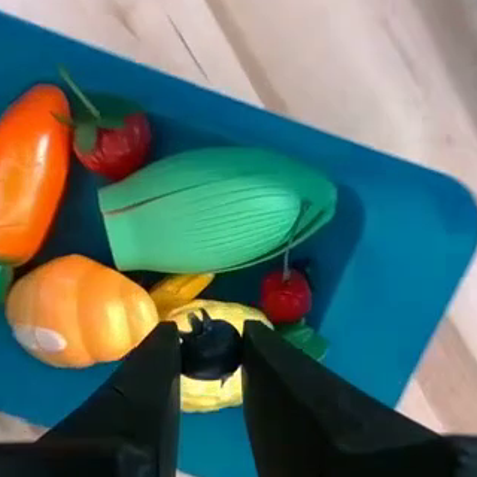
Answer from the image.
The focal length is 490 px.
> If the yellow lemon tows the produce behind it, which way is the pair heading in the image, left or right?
right
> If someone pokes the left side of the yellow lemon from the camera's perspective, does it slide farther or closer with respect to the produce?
farther
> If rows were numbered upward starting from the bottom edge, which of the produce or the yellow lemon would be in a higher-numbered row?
the produce
